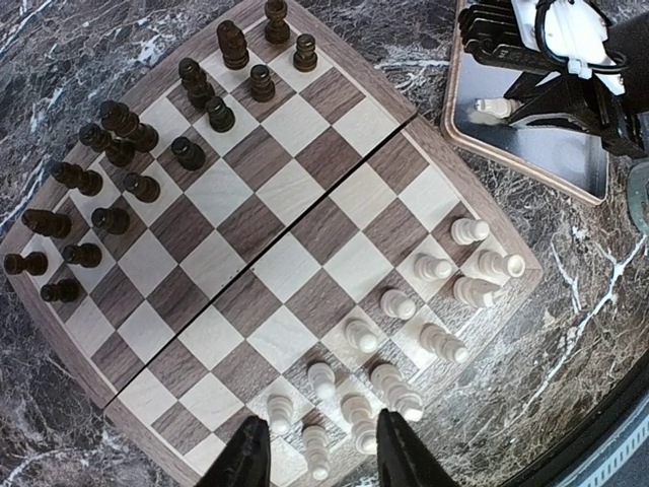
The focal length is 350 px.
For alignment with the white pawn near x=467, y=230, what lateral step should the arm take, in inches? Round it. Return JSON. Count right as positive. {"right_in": 3}
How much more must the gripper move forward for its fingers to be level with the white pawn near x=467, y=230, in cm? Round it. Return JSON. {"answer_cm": 12}
